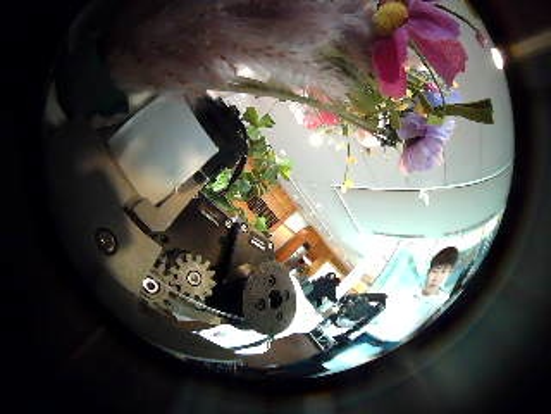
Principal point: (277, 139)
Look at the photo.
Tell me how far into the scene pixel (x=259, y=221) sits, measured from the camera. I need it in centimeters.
189.2
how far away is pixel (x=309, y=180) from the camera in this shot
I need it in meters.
3.637
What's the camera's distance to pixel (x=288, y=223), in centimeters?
636.8
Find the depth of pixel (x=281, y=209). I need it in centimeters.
637.6
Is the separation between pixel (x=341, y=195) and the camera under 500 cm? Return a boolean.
True
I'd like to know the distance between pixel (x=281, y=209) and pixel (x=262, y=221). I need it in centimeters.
507.8
